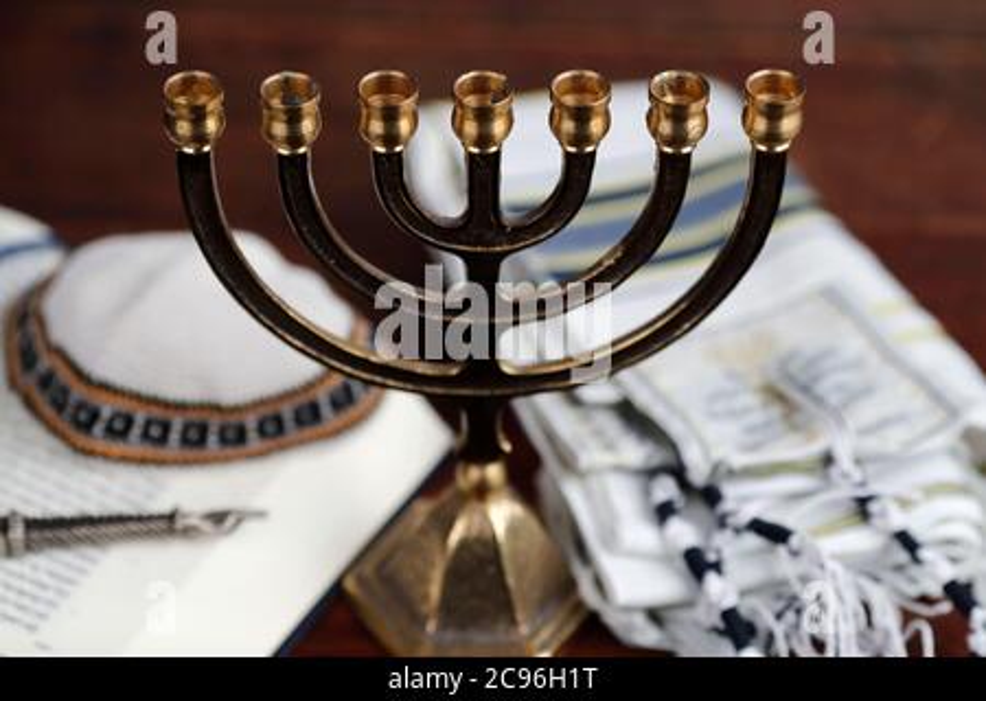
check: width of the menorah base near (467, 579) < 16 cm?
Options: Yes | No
Yes

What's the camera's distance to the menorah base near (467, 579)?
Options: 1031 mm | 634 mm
1031 mm

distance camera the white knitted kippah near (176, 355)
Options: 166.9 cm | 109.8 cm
109.8 cm

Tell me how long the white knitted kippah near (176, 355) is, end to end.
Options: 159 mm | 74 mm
159 mm

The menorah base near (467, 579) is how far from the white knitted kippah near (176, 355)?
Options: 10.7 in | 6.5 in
6.5 in

